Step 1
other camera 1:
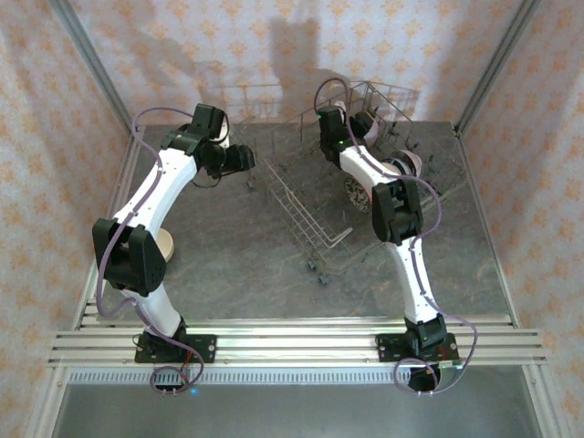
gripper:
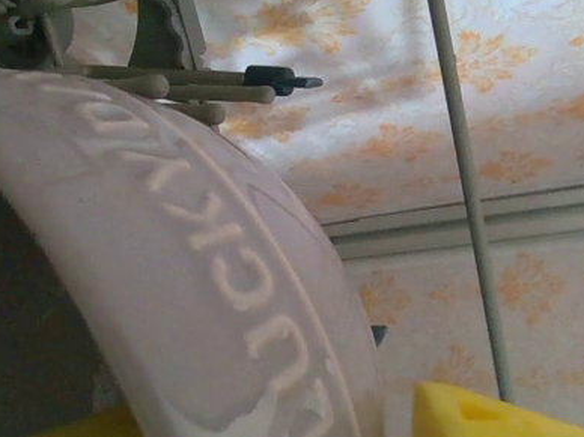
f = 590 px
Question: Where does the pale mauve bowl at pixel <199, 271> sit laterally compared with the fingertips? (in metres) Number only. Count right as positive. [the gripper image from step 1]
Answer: -0.012

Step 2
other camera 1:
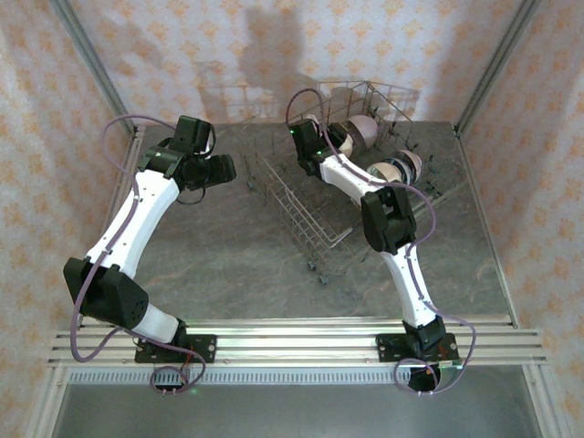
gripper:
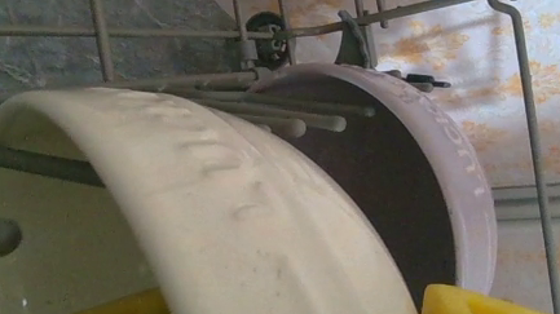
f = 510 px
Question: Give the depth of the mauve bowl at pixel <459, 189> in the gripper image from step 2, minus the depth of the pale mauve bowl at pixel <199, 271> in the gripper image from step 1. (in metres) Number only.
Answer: 0.077

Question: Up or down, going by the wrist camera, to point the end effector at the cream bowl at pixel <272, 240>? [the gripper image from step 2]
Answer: up

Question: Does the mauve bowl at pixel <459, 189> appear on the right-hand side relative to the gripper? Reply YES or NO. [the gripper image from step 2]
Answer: YES

